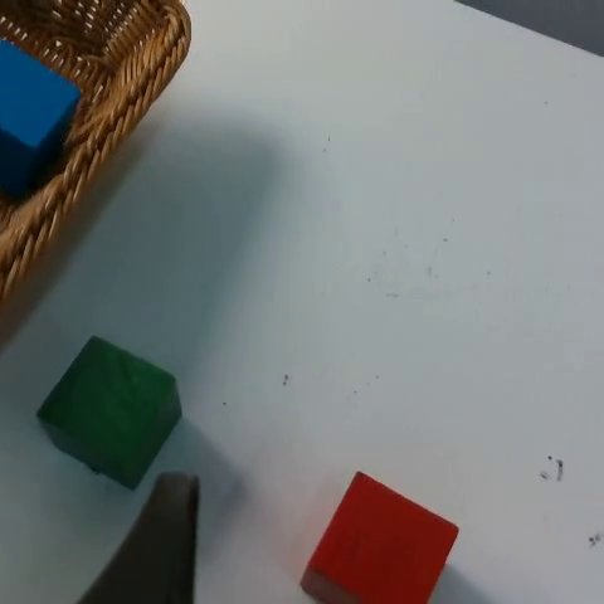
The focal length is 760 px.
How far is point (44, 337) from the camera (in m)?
0.437
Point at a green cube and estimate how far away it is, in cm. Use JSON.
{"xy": [110, 409], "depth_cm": 36.1}
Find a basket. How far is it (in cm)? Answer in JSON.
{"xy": [88, 139], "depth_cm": 41.0}
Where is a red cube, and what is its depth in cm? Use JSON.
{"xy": [381, 545], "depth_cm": 32.8}
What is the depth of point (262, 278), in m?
0.452
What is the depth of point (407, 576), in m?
0.322
